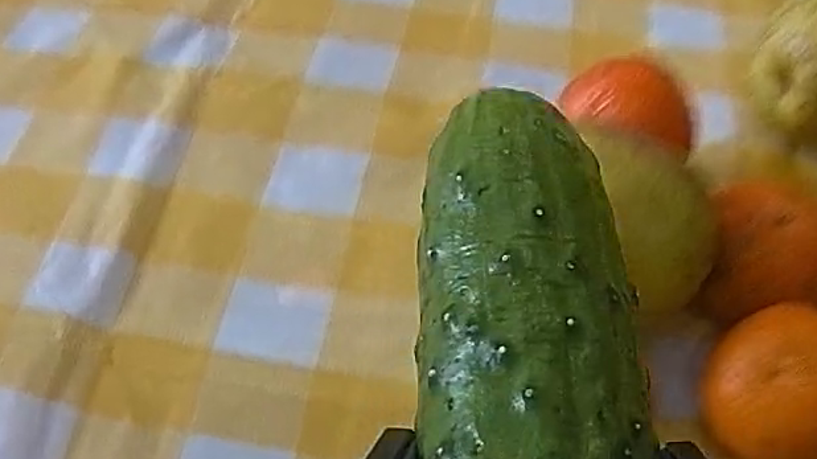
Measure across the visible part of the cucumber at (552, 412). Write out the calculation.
True size ≈ 3.1 cm
Opposite edges: (418, 412), (647, 412)
Apparent size = 647 - 418 = 229 px
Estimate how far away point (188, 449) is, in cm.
24.3
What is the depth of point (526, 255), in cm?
14.4
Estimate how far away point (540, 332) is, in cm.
13.5
